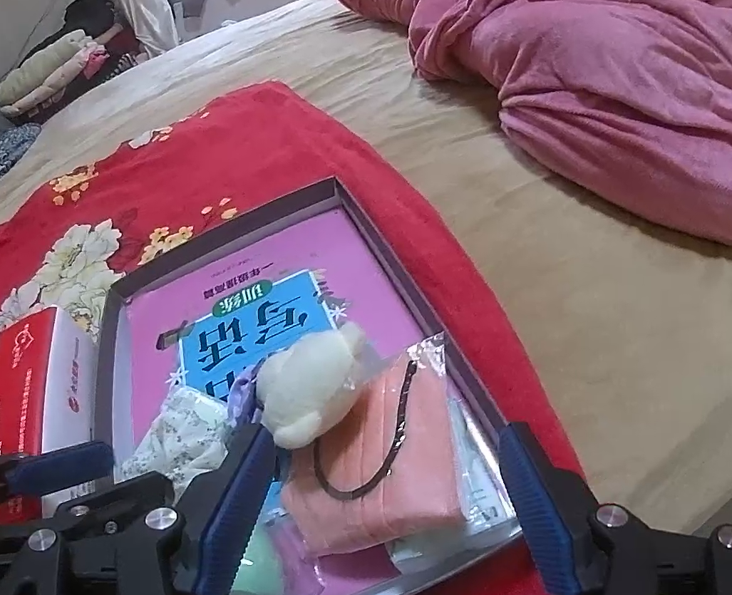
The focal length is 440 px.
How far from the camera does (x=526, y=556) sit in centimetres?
16.9

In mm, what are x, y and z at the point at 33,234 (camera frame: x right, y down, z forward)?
(-537, -107, 549)

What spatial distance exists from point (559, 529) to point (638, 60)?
0.36m

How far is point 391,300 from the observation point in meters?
0.29

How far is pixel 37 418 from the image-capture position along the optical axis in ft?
0.64

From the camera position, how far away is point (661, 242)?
0.28 metres

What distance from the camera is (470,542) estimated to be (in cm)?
15.6

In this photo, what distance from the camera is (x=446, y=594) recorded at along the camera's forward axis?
0.16m

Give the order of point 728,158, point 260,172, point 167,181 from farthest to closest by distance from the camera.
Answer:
1. point 167,181
2. point 260,172
3. point 728,158

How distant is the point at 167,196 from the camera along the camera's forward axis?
0.49 metres

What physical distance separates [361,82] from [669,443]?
627 mm

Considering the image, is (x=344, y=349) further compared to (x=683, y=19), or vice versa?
(x=683, y=19)

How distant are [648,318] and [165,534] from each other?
283mm

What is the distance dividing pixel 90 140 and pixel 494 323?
3.402 feet

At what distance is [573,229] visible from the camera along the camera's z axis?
1.000 feet

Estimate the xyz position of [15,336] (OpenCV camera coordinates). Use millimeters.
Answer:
(-257, 25, 243)

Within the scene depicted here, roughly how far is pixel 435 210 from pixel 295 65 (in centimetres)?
62.1

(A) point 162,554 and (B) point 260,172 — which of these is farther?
(B) point 260,172

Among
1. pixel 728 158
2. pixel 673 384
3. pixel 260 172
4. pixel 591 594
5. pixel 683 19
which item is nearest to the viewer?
pixel 591 594

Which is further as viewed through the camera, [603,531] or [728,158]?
[728,158]

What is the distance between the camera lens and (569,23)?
0.973 ft

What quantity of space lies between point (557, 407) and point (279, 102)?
1.826ft

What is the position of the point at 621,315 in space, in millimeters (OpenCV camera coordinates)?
(165, 10, 248)
